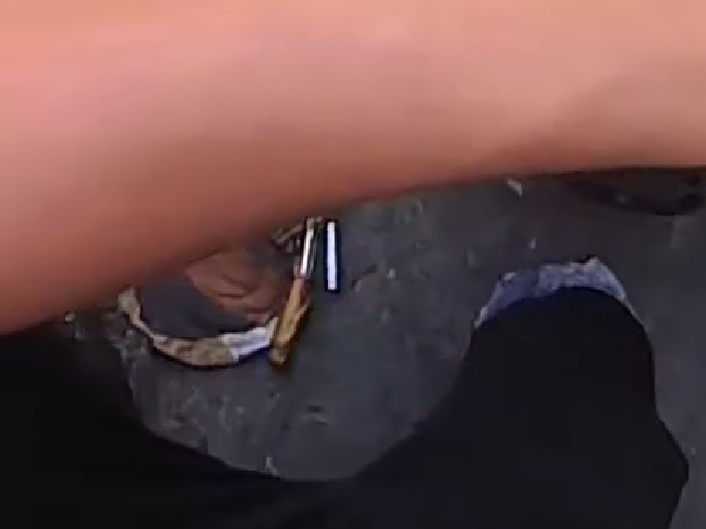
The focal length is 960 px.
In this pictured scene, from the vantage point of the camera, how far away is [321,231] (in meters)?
0.891

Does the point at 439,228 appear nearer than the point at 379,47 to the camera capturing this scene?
No

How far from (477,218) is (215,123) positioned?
75.5 centimetres

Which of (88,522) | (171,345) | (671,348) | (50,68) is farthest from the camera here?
(671,348)

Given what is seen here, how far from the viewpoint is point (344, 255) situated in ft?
2.976

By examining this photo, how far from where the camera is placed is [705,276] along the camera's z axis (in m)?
0.968

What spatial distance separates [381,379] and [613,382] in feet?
0.762

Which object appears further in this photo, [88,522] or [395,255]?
[395,255]

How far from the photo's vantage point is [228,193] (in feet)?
0.671

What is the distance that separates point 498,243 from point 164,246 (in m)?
0.759

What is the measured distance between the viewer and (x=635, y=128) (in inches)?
8.13

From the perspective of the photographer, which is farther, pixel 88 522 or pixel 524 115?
pixel 88 522

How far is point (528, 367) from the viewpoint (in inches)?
30.44

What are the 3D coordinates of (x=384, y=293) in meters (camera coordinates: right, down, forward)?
(0.030, 0.028, 0.916)

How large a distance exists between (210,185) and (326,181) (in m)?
0.025

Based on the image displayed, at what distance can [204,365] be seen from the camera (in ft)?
2.865

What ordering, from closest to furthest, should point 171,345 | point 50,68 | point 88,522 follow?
point 50,68 < point 88,522 < point 171,345

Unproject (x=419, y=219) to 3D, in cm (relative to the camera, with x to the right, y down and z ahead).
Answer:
(6.5, -4.3, 93.0)

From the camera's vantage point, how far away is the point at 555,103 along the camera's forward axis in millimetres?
204

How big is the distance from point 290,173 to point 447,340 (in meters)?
0.733

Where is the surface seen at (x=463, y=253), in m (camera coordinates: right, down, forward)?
(0.108, -0.010, 0.935)

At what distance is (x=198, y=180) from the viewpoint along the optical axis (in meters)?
0.202

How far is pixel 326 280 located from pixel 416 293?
9.3 cm
